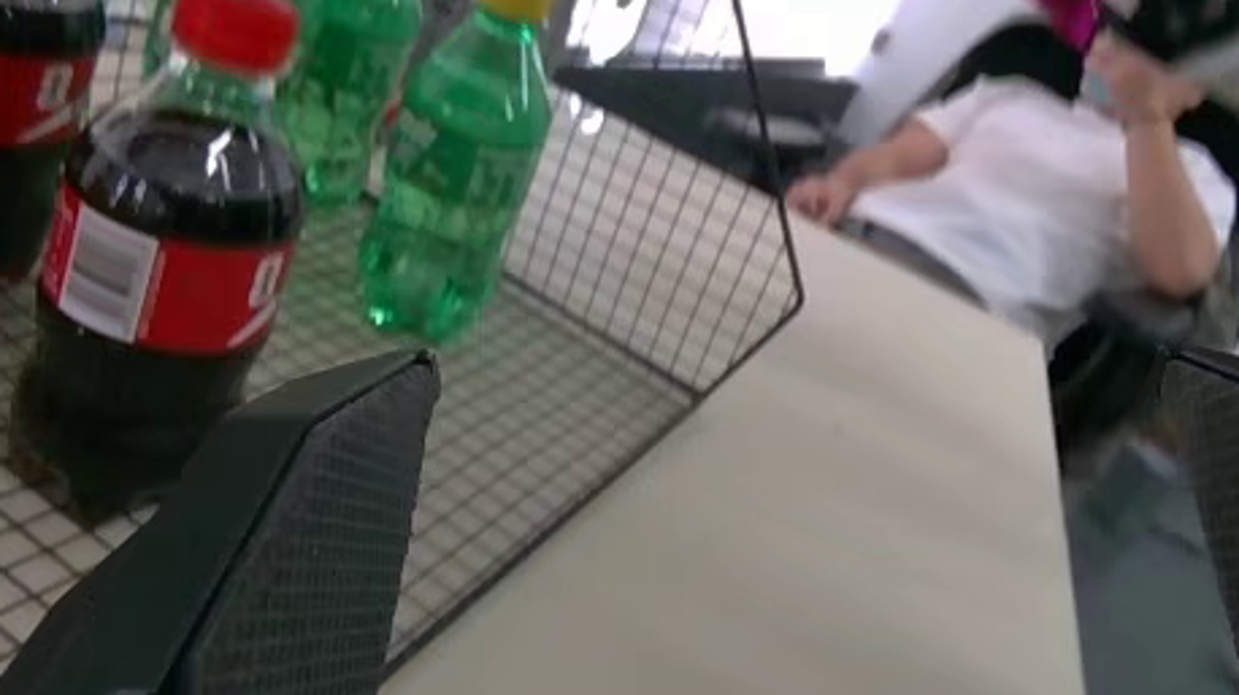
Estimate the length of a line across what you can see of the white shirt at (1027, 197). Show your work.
Real size ≈ 33.3 cm
Opposite edges: (938, 137), (1140, 274)
Size in pixels = √((1140 - 938)² + (274 - 137)²) = 244 px
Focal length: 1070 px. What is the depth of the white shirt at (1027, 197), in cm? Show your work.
Distance from the camera = focal length × real size / size in pixels = 1070 × 33.3 / 244 = 146.0 cm
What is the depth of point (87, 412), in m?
0.271
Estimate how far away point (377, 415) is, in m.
0.087
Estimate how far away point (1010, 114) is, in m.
1.476
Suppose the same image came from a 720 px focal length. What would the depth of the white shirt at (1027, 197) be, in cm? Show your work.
Distance from the camera = focal length × real size / size in pixels = 720 × 33.3 / 244 = 98.3 cm
